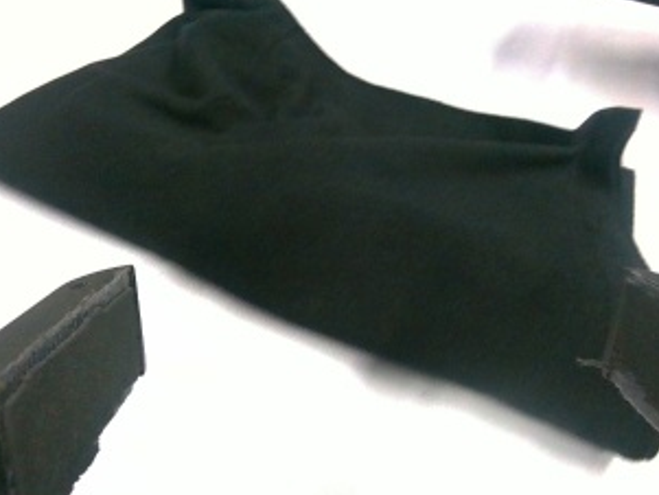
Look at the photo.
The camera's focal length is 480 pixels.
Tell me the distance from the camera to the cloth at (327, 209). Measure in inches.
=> Roughly 9.4 inches.
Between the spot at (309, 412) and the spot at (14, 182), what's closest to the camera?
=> Should be the spot at (309, 412).
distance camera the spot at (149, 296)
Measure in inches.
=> It's 8.3 inches away.
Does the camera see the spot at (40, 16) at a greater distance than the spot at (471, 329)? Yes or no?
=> yes
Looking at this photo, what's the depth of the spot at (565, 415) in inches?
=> Approximately 7.1 inches.
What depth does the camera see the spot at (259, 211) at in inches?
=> That's 9.3 inches.
